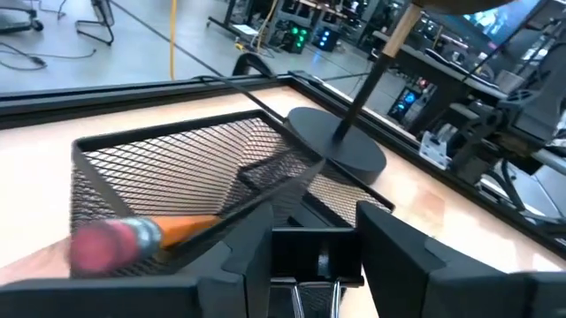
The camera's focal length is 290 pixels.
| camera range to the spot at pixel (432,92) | 999 mm |
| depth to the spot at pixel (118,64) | 2246 mm |
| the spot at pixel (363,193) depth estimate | 253 mm |
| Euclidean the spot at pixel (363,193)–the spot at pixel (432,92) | 913 mm |
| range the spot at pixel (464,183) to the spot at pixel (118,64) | 2533 mm |
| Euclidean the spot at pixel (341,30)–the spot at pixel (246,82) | 5214 mm |
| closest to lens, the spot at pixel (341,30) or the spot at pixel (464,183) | the spot at pixel (464,183) |
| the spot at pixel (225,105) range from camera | 391 mm |
